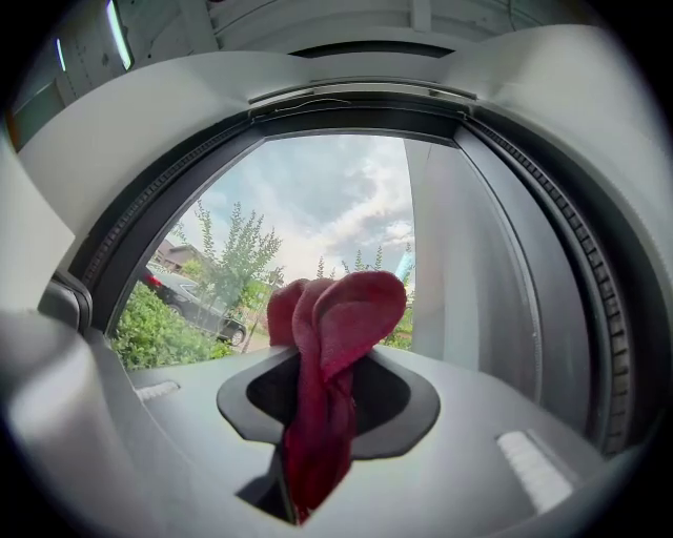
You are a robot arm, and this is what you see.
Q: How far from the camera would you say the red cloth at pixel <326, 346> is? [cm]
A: The camera is 8.3 cm from the red cloth at pixel <326, 346>.
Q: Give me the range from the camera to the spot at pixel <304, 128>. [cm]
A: 42.7 cm from the camera.
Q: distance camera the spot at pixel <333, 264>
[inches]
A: 102.9 in, roughly.
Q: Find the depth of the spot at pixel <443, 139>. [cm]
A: It's about 34.7 cm away.
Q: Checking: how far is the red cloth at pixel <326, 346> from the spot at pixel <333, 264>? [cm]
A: Around 253.2 cm, point to point.
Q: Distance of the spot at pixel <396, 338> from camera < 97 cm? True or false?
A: False
